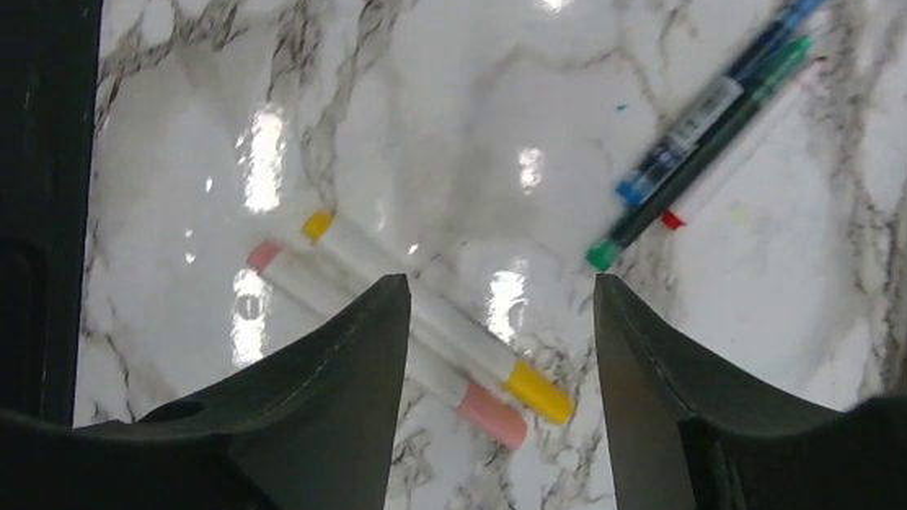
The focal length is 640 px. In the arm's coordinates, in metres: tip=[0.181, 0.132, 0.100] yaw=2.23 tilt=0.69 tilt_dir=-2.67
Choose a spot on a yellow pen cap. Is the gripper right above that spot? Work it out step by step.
Yellow pen cap: at (535, 391)
Spot straight below the gripper: (472, 213)
Offset right in the image ≈ 0.022 m
Offset up in the image ≈ -0.069 m
Image right, in the arm's axes = (cos(yaw), sin(yaw)) = (cos(2.23), sin(2.23)) = (-0.612, 0.790)
Image up, in the arm's axes = (-sin(yaw), cos(yaw)) = (-0.790, -0.612)
Move = offset right × image right + offset up × image up = 0.022 × (-0.612, 0.790) + (-0.069) × (-0.790, -0.612) = (0.041, 0.060) m
Target = tip + move = (0.181, 0.132) + (0.041, 0.060) = (0.222, 0.192) m
Length of the move = √(0.041² + 0.060²) = 0.073 m
Lined up (within 0.02 m)? 0.073 ≥ 0.02, so no
